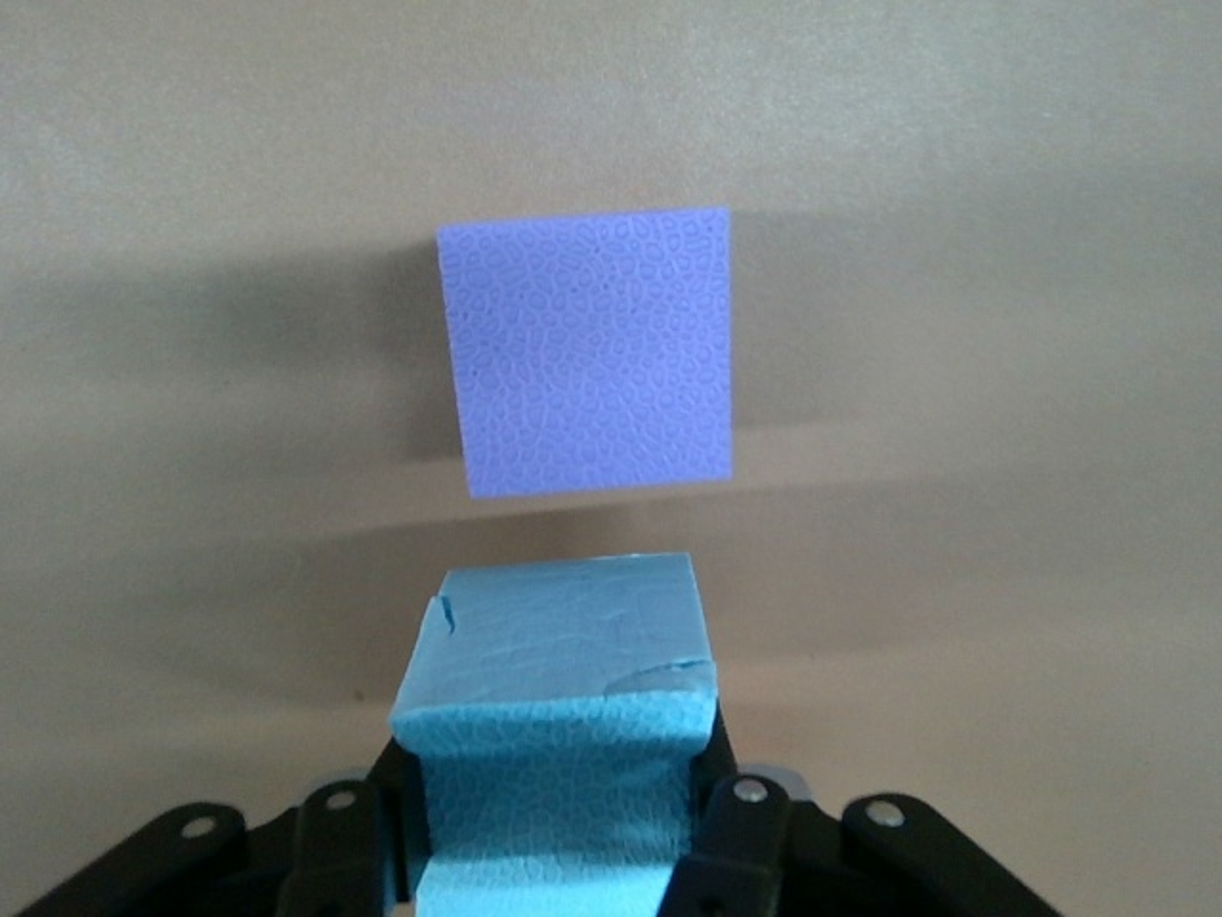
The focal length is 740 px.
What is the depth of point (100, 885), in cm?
9.5
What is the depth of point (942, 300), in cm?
21.7
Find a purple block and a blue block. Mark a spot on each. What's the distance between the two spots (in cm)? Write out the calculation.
Purple block: pixel (587, 323), depth ≈ 15.4 cm
Blue block: pixel (554, 711), depth ≈ 13.0 cm
Difference across the image ≈ 7.3 cm
Depth difference = 15.4 − 13.0 = 2.4 cm
Straight-line distance = √(difference across the image² + depth difference²) = √(7.3² + 2.4²) = 7.7 cm
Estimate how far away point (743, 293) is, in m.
0.214
